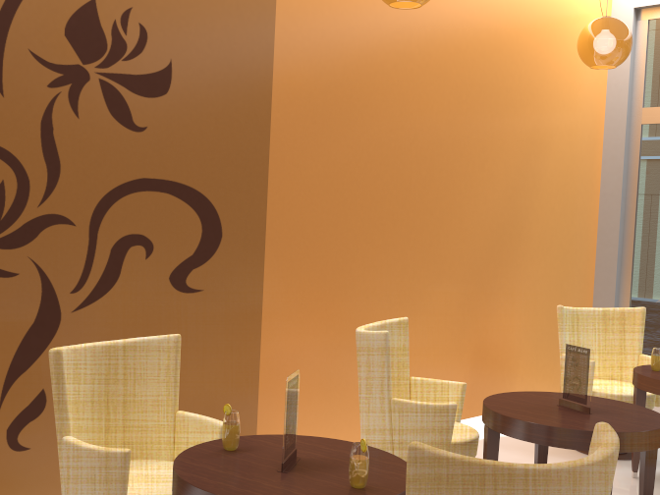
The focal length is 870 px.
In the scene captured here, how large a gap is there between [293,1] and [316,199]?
3.85 feet

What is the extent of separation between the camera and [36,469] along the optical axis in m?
4.05

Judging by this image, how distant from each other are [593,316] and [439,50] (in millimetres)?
2299

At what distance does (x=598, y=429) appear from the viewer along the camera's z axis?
8.41 feet

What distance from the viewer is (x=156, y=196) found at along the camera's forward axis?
446cm

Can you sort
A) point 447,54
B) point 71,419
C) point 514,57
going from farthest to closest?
point 514,57 > point 447,54 > point 71,419

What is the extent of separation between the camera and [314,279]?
5.35m

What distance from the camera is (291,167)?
5145 millimetres

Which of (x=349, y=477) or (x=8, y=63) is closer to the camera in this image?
(x=349, y=477)

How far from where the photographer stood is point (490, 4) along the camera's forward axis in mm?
6520

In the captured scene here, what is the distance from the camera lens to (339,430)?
560 cm

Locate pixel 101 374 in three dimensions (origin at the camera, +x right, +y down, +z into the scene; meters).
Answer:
(-1.00, 0.56, 3.75)

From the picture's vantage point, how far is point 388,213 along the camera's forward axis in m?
5.82

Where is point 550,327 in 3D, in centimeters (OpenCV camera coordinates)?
(185, 67, 745)

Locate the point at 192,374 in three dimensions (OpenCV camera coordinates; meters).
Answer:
(-0.75, 0.69, 4.70)

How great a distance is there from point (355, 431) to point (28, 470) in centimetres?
232

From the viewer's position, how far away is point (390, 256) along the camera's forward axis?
586 cm

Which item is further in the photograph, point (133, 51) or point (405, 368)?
point (405, 368)

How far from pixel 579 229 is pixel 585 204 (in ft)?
0.75

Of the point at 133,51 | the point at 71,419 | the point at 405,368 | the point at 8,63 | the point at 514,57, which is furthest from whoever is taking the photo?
the point at 514,57

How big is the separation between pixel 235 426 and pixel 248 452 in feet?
0.37

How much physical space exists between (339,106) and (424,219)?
1142 millimetres

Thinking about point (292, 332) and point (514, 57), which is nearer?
point (292, 332)
